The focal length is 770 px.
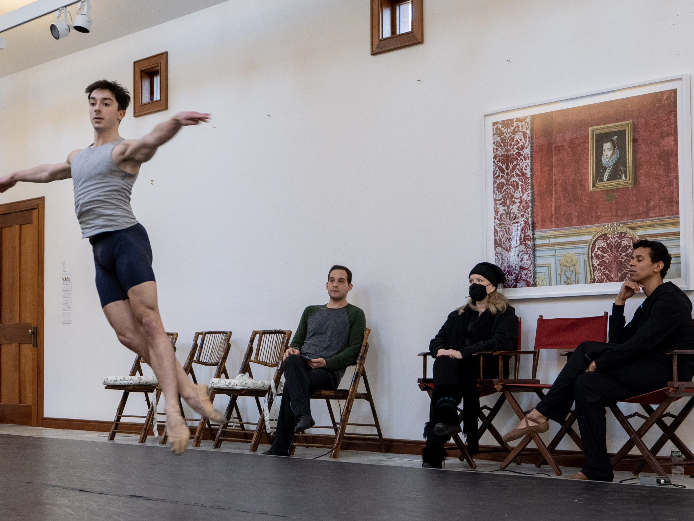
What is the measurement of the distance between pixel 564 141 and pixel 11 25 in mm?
4453

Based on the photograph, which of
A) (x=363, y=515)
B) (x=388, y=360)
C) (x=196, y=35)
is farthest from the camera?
(x=196, y=35)

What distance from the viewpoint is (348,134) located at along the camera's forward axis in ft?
18.0

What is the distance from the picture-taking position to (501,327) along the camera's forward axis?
4285 mm

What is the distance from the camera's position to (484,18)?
4883 millimetres

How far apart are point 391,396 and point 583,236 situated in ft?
5.35

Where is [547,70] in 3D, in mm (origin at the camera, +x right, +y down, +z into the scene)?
(1204, -1139, 4611)

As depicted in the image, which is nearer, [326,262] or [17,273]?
[326,262]

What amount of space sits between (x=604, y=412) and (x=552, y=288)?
3.19 feet

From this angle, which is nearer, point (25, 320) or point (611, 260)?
point (611, 260)

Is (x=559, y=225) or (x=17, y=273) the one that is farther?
(x=17, y=273)

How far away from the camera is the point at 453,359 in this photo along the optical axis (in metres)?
4.16

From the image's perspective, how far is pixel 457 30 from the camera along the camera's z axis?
499 centimetres

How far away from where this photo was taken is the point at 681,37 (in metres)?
4.16

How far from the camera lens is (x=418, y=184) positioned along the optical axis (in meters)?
5.08

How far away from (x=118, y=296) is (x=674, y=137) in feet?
9.88

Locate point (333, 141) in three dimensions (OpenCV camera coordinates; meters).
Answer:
(-0.10, -0.86, 5.57)

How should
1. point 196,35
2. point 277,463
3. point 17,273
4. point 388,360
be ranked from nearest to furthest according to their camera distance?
point 277,463 < point 388,360 < point 196,35 < point 17,273

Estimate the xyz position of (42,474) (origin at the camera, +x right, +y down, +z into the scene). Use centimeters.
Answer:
(-138, 96, 348)

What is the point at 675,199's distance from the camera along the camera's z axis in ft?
13.5

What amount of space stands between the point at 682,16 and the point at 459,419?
2499 millimetres

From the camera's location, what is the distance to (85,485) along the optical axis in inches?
123

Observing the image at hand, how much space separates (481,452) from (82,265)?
4.45m
